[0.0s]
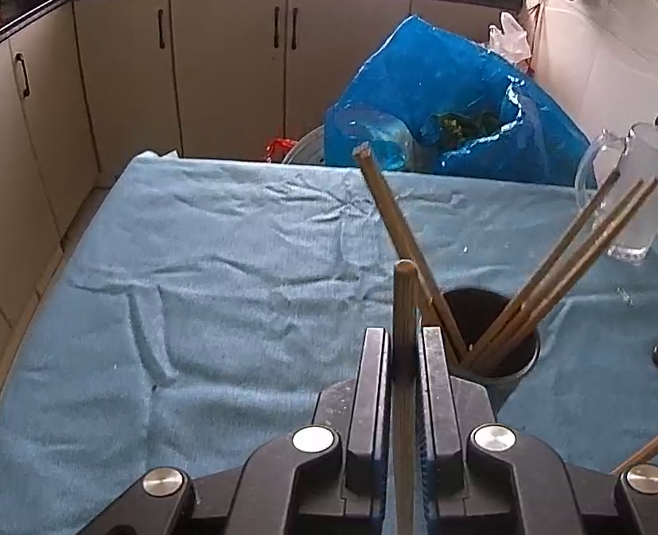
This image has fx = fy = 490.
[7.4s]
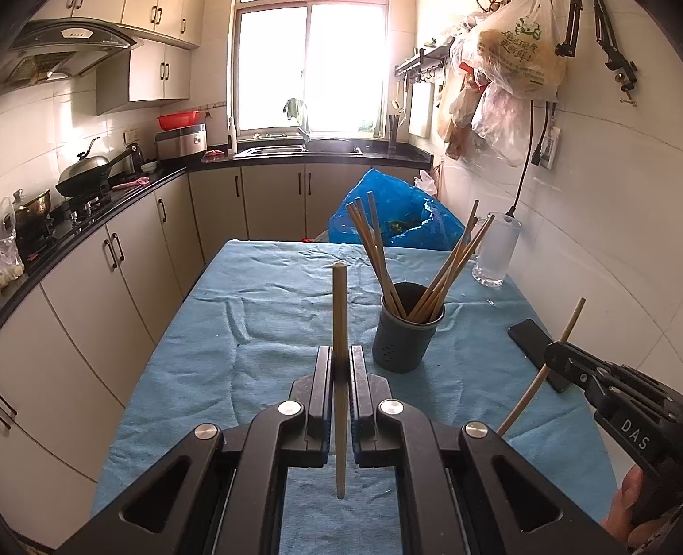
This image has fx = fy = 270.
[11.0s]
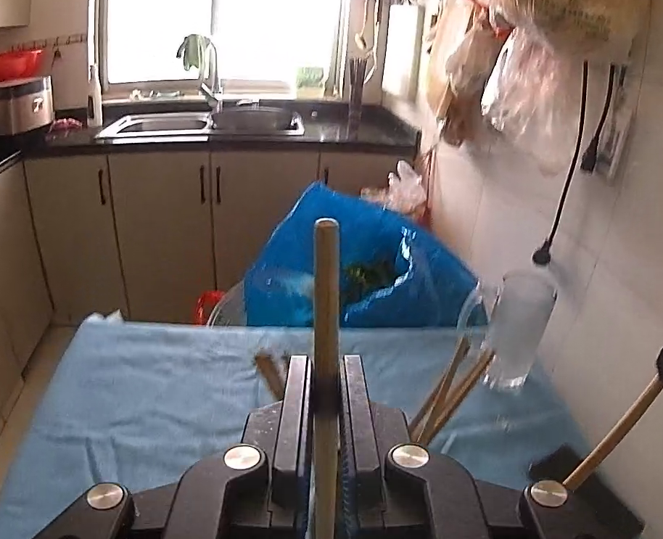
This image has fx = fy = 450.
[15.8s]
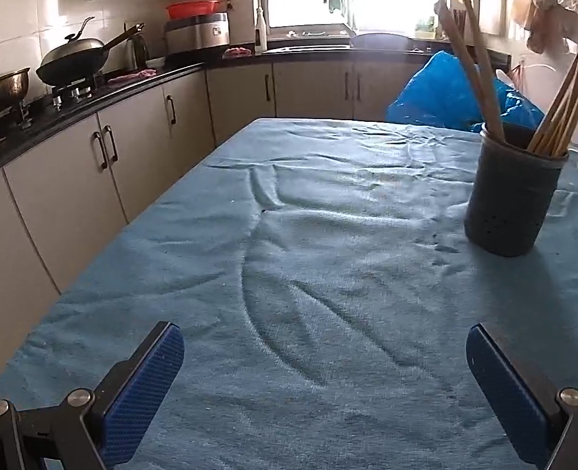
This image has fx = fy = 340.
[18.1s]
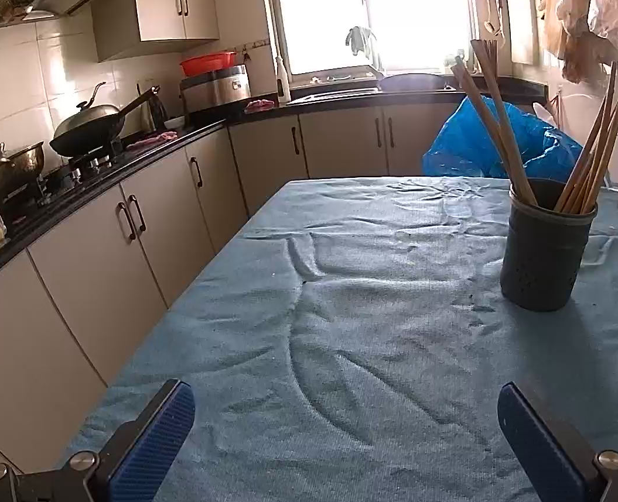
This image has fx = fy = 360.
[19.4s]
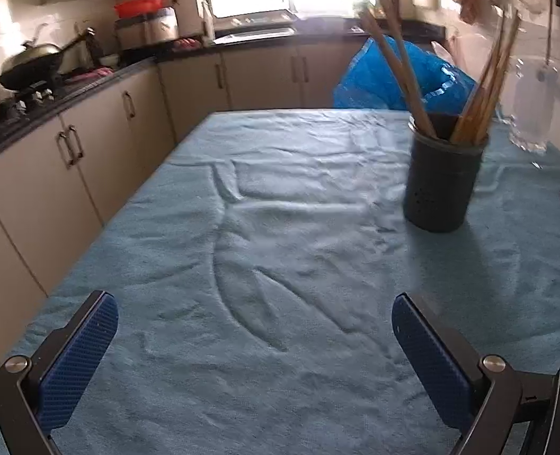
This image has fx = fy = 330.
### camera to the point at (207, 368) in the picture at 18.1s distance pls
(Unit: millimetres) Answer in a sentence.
Measured from the camera, the point at (207, 368) in the picture at 18.1s is 283 mm away.

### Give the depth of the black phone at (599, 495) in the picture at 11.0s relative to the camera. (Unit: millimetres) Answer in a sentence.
In camera coordinates, the black phone at (599, 495) in the picture at 11.0s has a depth of 407 mm.

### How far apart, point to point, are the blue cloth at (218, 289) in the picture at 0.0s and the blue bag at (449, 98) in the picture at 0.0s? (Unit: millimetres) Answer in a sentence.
From the blue cloth at (218, 289) in the picture at 0.0s to the blue bag at (449, 98) in the picture at 0.0s it is 582 mm.

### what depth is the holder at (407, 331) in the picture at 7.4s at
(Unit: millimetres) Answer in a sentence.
The photo places the holder at (407, 331) in the picture at 7.4s at a depth of 308 mm.

